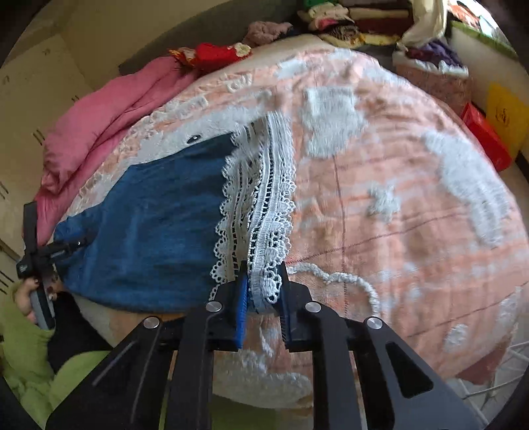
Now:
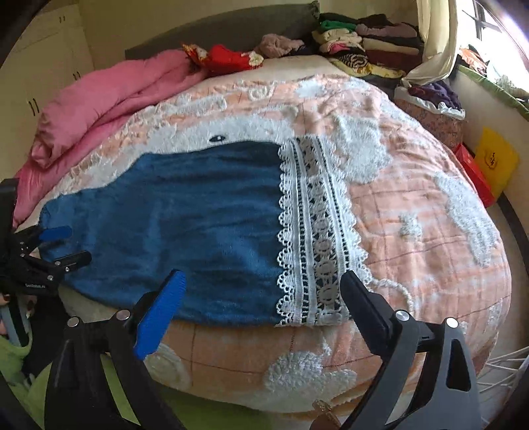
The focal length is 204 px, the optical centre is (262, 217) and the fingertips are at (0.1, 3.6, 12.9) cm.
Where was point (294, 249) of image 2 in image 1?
[228, 237]
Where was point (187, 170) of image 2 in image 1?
[160, 175]
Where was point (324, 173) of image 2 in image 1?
[266, 145]
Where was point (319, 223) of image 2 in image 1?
[246, 202]
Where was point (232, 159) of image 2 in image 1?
[195, 157]
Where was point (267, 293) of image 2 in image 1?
[204, 283]
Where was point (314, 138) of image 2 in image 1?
[264, 117]
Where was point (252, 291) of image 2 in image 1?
[192, 280]
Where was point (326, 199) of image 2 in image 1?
[261, 174]
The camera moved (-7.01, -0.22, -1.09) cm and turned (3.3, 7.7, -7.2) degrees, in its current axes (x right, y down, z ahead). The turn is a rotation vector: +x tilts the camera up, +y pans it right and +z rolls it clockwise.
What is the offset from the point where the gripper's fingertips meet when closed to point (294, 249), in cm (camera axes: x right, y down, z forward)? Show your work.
Match in image 1: (228, 237)
Lens distortion: small
Without the rotation = (228, 237) rotated by (-3.3, -7.7, 7.2) degrees = (196, 243)
Shift in x = 196 - 294 = -98 px
Pixels from centre = 196 - 262 = -66 px
Depth = (focal length * move right - pixels from centre * move ahead) / shift = (204 * (-7.01) - (-66) * (-1.09)) / (-98) = (-1430.04 - 71.94) / (-98) = -1501.98 / (-98) = 15.3 cm
Right of the camera = (x - centre x) * depth / focal length = (294 - 262) * 15.3 / 204 = 2.4 cm
Down from the camera = (y - centre y) * depth / focal length = (249 - 217) * 15.3 / 204 = 2.4 cm
Offset = (right, down, depth) - fingertips = (2.4, 2.4, 15.3) - (0.1, 3.6, 12.9) = (2.3, -1.2, 2.4) cm
Between the fingers? no
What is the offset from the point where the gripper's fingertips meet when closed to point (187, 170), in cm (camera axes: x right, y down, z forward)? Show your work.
Match in image 1: (160, 175)
Lens distortion: too large to triangulate
Depth ~ 24.7 cm
Right of the camera ~ -9.7 cm
Down from the camera ~ -6.1 cm
Offset = (right, down, depth) - fingertips = (-9.7, -6.1, 24.7) - (0.1, 3.6, 12.9) = (-9.8, -9.7, 11.8) cm
Between the fingers? no
